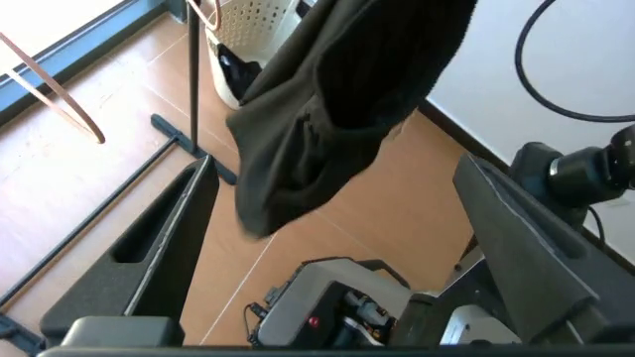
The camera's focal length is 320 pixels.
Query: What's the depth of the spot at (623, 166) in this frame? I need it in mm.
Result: 437 millimetres.
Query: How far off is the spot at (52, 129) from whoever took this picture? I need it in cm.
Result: 110.1 centimetres.
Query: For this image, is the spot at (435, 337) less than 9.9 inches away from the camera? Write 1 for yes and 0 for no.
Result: 0
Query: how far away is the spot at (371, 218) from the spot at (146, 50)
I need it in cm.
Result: 116.2 centimetres.
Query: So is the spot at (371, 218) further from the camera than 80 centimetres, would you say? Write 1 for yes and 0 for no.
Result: 1
